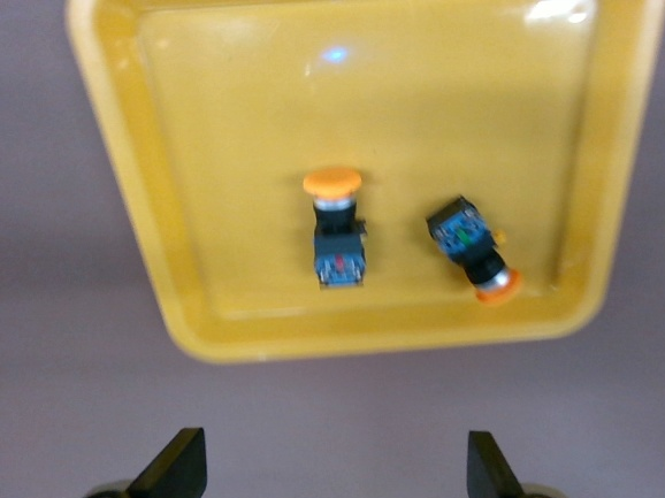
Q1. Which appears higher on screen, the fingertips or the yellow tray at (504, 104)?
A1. the yellow tray at (504, 104)

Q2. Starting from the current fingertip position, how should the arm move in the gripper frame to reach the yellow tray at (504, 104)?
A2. right 102 mm, up 160 mm, forward 153 mm

